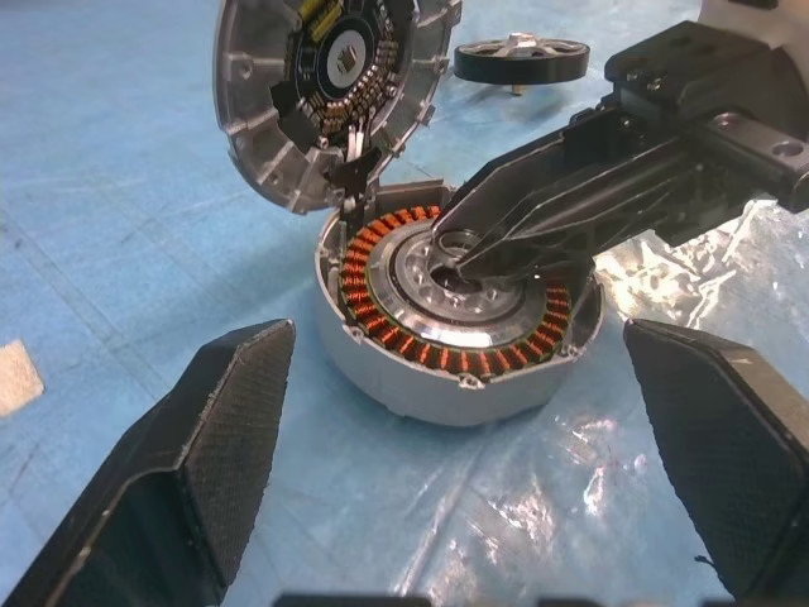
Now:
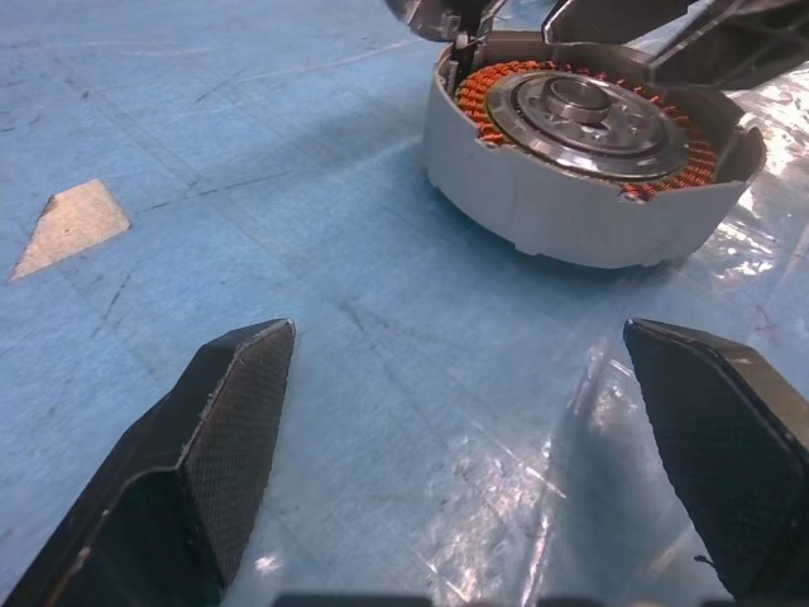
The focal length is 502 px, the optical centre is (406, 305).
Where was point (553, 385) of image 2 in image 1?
[401, 538]
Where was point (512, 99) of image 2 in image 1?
[390, 263]
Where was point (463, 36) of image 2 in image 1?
[349, 200]
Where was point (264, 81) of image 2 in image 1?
[187, 215]
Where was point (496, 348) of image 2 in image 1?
[356, 502]
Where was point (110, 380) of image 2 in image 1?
[7, 557]
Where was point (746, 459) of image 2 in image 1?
on the gripper
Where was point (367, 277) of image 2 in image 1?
hidden
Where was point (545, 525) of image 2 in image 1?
out of view
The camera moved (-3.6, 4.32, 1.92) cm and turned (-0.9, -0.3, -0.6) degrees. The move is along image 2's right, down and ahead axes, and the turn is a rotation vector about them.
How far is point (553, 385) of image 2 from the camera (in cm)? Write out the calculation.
Match in image 1: (401, 538)
Lens distortion: small
Without the rotation = (401, 538) rotated by (0.9, 0.3, 0.6) degrees = (401, 528)
Disparity in x = 401 - 553 = -152 px
Pixels from centre = 401 - 406 = -5 px
Depth = (focal length * move right - pixels from centre * move ahead) / disparity = (502 * (-3.6) - (-5) * 1.92) / (-152) = (-1807.2 - (-9.6)) / (-152) = -1797.6 / (-152) = 11.8 cm
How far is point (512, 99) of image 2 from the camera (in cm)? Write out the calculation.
Match in image 1: (390, 263)
Lens distortion: small
Without the rotation = (390, 263) rotated by (0.9, 0.3, 0.6) degrees = (393, 255)
Disparity in y = 255 - 99 = 156 px
Pixels from centre = 255 - 305 = -50 px
Depth = (focal length * move down - pixels from centre * move ahead) / disparity = (502 * 4.32 - (-50) * 1.92) / 156 = (2168.64 - (-96)) / 156 = 2264.64 / 156 = 14.5 cm
